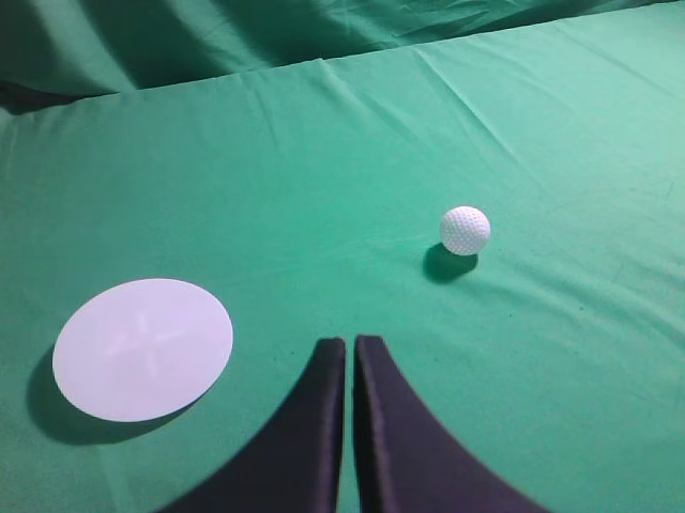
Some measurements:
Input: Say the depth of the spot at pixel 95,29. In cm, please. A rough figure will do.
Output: Close to 63 cm.
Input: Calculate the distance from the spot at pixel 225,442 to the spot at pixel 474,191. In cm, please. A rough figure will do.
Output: I get 31 cm.
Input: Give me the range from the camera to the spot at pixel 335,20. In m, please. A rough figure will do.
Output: Roughly 0.70 m from the viewpoint.
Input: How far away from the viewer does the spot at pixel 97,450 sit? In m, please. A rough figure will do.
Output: It's about 0.33 m away.
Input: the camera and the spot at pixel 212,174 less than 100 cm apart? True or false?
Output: true
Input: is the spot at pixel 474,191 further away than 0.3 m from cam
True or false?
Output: true
